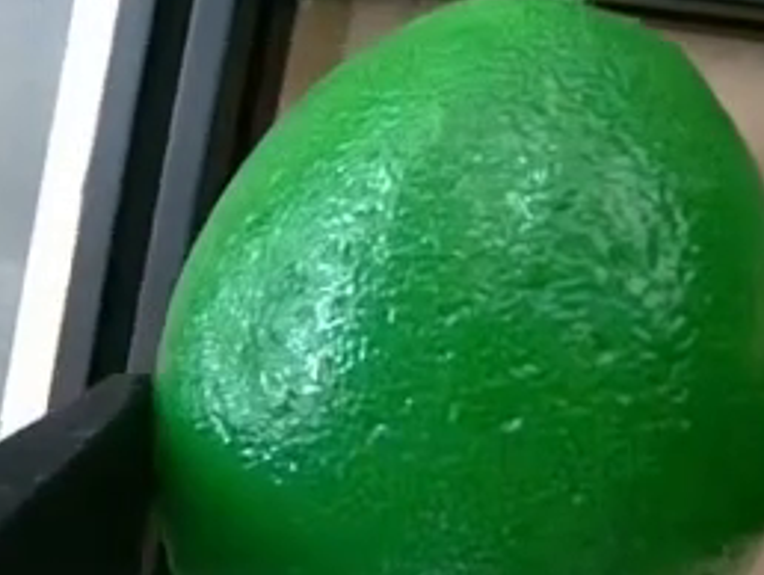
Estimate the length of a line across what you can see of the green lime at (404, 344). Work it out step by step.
True span: about 6.2 cm
Opposite edges: (199, 234), (762, 538)
Span in the image = sqrt((762 - 199)^2 + (538 - 234)^2) = 640 px
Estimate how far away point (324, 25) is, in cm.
14.4
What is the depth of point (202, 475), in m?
0.090
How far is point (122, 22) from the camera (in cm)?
14.8
